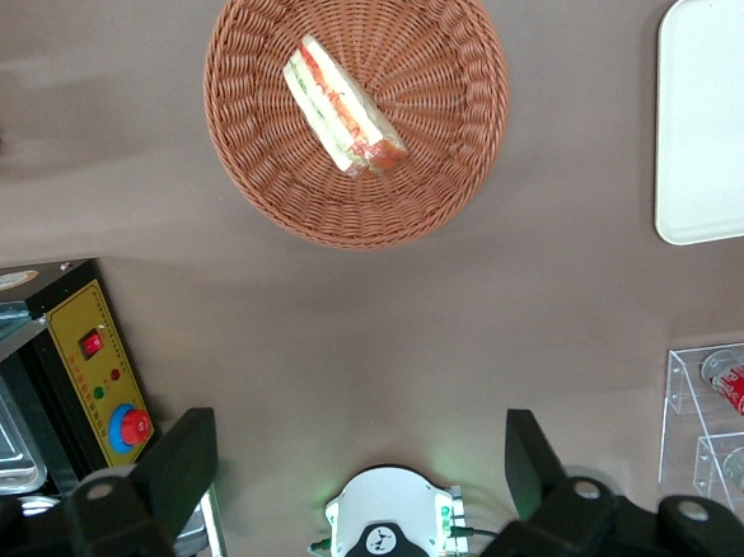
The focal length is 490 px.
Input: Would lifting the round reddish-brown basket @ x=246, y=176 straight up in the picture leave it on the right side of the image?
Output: no
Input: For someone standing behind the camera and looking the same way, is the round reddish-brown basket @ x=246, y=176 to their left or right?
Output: left
